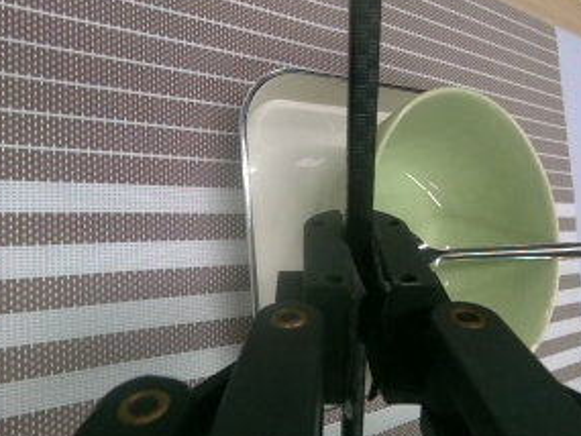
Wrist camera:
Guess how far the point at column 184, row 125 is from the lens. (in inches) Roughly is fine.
7 inches.
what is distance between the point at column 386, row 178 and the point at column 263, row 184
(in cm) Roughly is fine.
6 centimetres.
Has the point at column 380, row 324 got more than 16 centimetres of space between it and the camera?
No.
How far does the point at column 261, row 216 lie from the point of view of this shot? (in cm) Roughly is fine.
20 centimetres.
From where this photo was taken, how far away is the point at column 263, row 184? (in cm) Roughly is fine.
20 centimetres.
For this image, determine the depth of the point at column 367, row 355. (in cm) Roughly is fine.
9 centimetres.
